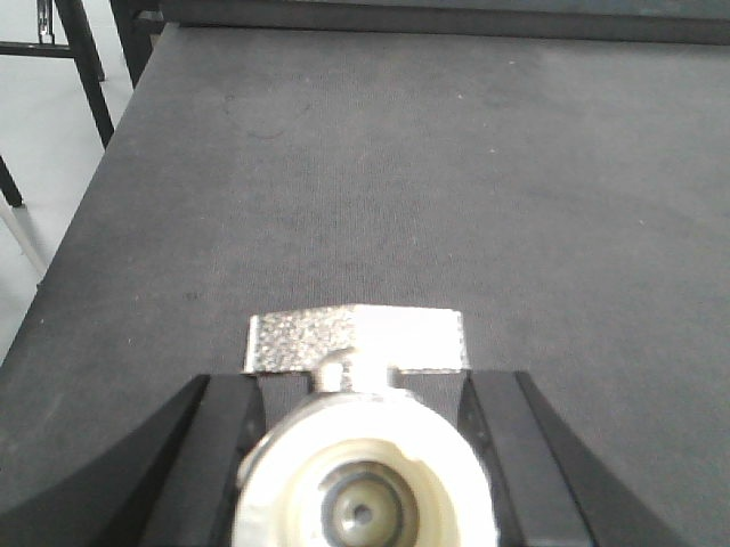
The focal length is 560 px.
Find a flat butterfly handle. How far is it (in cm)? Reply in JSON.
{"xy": [356, 340], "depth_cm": 11.3}
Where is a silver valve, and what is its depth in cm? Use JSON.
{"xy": [359, 457], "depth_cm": 9.5}
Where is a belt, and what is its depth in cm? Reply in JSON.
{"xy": [399, 171], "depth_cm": 62.3}
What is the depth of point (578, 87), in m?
0.751
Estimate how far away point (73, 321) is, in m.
0.463
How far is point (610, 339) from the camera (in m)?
0.472
